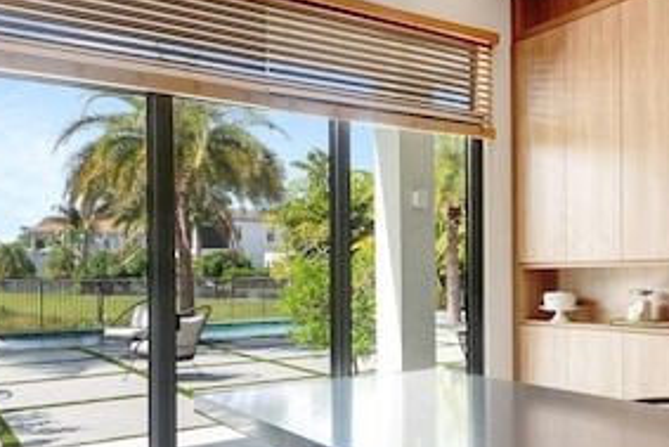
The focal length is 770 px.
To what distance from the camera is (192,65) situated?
4156 millimetres

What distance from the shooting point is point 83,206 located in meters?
4.03

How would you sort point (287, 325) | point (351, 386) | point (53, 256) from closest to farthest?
point (351, 386) < point (53, 256) < point (287, 325)

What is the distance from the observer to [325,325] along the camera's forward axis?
15.5ft

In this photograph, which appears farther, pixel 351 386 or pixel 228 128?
pixel 228 128

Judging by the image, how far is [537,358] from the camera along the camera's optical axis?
16.9 ft

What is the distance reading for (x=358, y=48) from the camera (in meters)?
4.78

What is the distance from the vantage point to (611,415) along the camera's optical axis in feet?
7.41

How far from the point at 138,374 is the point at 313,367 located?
3.57ft

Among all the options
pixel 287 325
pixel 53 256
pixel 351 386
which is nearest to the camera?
pixel 351 386

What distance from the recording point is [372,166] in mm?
5022

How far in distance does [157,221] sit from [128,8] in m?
1.09

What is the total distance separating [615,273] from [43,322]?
11.7ft

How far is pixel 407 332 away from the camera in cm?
510

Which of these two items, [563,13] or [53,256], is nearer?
[53,256]

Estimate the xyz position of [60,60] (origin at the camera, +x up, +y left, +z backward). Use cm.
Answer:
(77, 130, -380)

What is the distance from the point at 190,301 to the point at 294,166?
3.39 ft

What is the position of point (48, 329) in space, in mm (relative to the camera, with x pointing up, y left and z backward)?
(-537, 1419, -3908)

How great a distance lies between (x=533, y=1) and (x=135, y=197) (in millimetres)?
3136

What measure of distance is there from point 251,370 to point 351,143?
1.51 m

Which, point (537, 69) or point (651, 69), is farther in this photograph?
point (537, 69)

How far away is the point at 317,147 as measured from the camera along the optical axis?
4743 millimetres

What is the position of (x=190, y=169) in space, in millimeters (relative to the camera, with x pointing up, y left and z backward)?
(294, 789, -4325)
